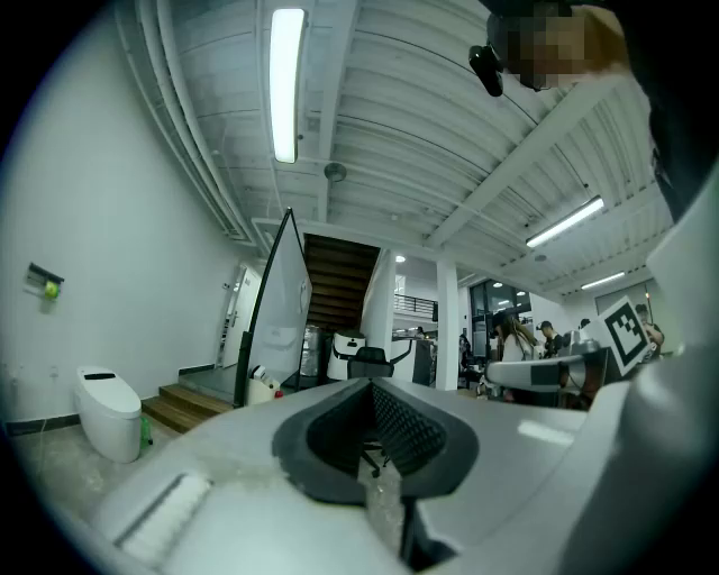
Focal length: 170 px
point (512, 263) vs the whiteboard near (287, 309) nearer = The whiteboard near (287, 309).
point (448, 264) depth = 2.53 meters.
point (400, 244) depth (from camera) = 2.43 meters.
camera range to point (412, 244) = 2.42 meters.
